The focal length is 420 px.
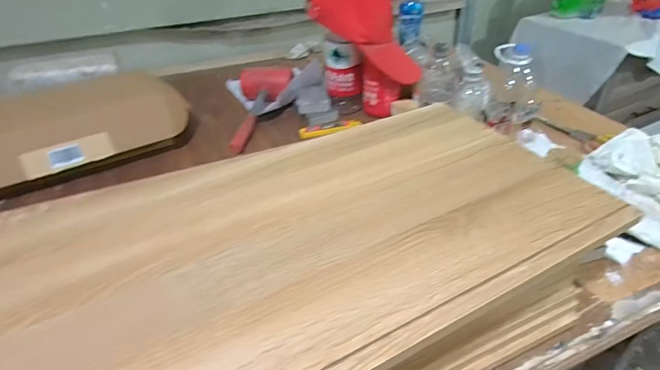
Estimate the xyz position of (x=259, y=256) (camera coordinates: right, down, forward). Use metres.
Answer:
(-0.070, 0.073, 0.420)

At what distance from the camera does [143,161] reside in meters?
0.900

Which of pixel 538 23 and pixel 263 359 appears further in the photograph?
pixel 538 23

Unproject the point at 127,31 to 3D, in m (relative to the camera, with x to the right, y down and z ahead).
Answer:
(-0.626, -0.474, 1.350)

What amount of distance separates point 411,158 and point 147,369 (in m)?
0.406

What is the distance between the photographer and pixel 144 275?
0.416m

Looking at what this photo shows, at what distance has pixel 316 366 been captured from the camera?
32.2 cm

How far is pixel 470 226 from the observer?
1.433 feet

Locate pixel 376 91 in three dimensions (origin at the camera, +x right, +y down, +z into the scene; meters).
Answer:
(0.106, -0.211, 0.944)

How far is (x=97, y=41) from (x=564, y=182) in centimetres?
136.2

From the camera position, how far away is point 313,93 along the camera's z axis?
38.19 inches

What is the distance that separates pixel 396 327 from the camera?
0.344 meters

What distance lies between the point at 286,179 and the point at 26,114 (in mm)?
640

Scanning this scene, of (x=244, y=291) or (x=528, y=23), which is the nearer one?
(x=244, y=291)

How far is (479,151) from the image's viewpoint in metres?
0.570

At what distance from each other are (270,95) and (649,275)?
2.776ft

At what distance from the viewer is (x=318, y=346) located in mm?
336

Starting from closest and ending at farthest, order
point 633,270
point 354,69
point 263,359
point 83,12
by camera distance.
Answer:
1. point 263,359
2. point 633,270
3. point 354,69
4. point 83,12

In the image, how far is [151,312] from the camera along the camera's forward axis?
14.80 inches

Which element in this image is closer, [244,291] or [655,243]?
[244,291]

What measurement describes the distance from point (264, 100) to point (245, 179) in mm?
498

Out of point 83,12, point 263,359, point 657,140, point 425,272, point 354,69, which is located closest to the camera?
point 263,359

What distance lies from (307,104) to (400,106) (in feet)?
0.696
